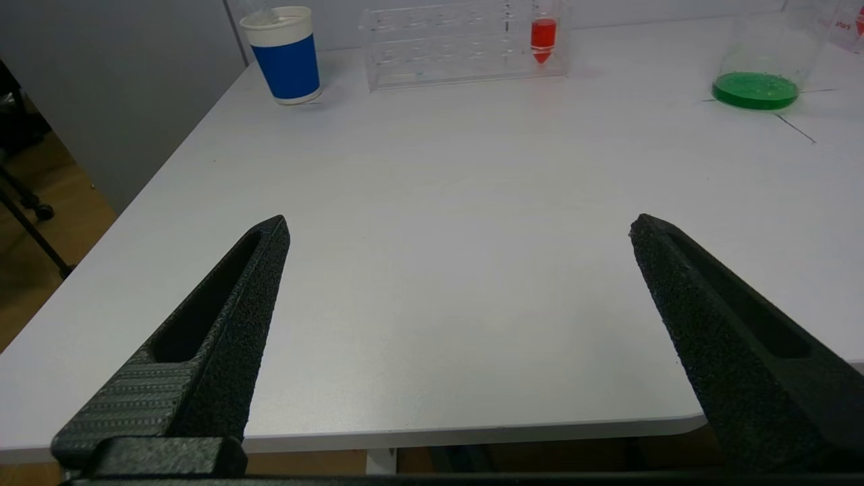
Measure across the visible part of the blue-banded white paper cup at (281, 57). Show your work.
Actual span ≈ 6.6 cm
Endpoints: (260, 64), (314, 47)
Span in the image = √((314 - 260)² + (64 - 47)²) = 57 px
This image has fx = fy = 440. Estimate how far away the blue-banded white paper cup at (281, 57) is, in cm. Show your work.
Distance = focal length · actual span / span in the image = 440 · 6.6 / 57 = 50.9 cm
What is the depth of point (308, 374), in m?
0.24
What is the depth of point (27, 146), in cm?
238.2
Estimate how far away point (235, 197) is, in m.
0.39
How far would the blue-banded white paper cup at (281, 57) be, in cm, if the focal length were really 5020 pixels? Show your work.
Distance = focal length · actual span / span in the image = 5020 · 6.6 / 57 = 581.3 cm
